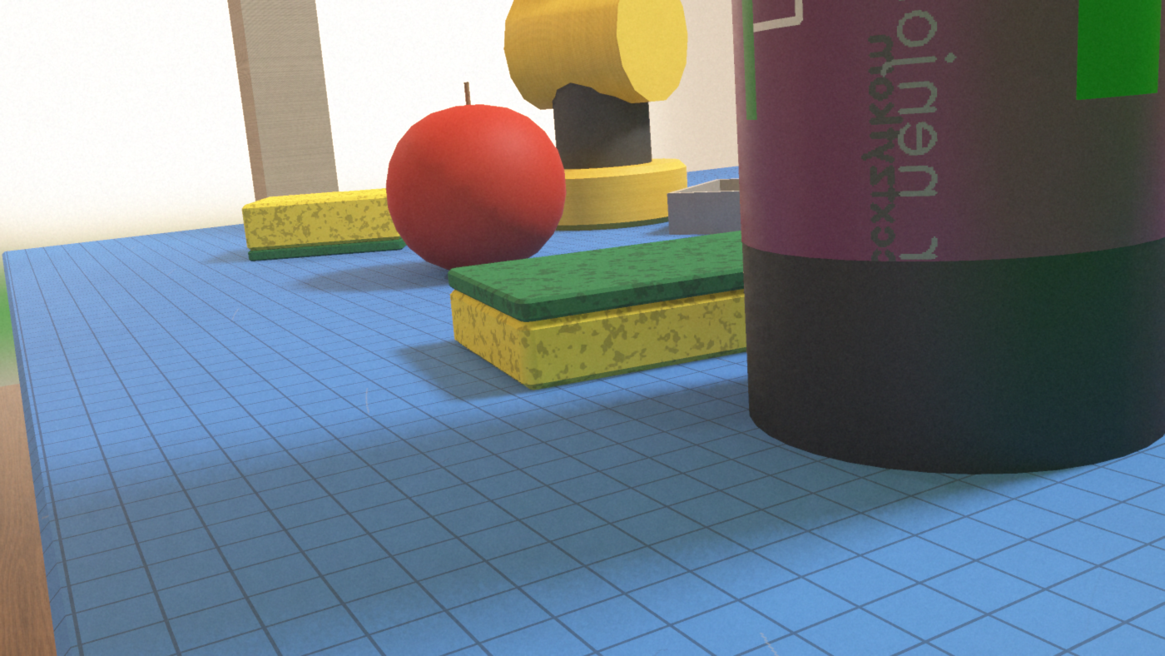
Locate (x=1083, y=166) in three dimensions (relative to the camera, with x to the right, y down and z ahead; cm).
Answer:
(8.7, -2.8, 17.8)

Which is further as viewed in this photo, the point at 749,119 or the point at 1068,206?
the point at 749,119

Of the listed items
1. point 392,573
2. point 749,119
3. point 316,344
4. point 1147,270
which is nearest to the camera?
point 392,573

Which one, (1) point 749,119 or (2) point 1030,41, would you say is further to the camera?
(1) point 749,119

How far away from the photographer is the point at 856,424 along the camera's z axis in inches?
7.80

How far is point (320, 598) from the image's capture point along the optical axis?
0.526ft

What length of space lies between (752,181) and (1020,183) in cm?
5.3

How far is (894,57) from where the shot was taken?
7.05 inches

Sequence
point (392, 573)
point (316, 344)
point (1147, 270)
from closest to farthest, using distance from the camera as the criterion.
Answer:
point (392, 573) → point (1147, 270) → point (316, 344)

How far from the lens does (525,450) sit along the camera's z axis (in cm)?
22.2

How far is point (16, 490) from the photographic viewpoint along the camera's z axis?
3019mm

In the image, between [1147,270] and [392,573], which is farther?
[1147,270]

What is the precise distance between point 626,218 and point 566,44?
4.18 inches

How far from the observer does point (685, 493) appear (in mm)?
192

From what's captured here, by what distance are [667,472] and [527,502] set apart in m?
0.029

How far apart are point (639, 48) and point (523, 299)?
0.366 m

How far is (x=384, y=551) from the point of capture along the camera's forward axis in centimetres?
17.6

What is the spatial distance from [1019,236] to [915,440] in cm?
4.2

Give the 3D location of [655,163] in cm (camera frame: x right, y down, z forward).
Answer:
(4.4, -9.9, 62.0)

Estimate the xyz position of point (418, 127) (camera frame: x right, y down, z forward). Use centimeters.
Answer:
(-7.2, -8.8, 45.3)

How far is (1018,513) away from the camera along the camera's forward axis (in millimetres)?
172

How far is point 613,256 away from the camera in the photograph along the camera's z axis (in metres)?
0.326

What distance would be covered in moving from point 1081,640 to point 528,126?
1.180ft
